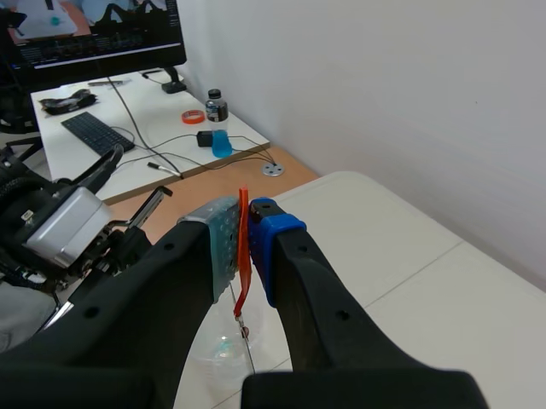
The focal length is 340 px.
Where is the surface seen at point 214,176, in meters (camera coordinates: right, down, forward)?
(-0.202, -0.083, 1.069)

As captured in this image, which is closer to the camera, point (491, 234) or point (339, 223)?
point (339, 223)

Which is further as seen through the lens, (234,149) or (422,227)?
(234,149)

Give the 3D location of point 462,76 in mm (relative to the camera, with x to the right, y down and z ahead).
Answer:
(326, -223, 582)

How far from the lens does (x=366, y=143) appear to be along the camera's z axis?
33.20 inches

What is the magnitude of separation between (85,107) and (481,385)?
1.667 metres

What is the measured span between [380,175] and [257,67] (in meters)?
0.572

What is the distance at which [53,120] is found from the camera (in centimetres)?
137.5

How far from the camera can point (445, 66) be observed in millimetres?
599

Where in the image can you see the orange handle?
(241,300)

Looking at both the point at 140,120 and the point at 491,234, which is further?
the point at 140,120

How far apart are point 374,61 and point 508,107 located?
0.953ft

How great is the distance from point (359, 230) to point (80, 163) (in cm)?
99.8

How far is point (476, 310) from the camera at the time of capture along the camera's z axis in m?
0.455

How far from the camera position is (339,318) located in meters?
0.065

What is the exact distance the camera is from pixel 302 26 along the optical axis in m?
0.860

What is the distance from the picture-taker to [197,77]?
5.139 ft

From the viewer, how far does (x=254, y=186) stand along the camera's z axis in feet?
3.377
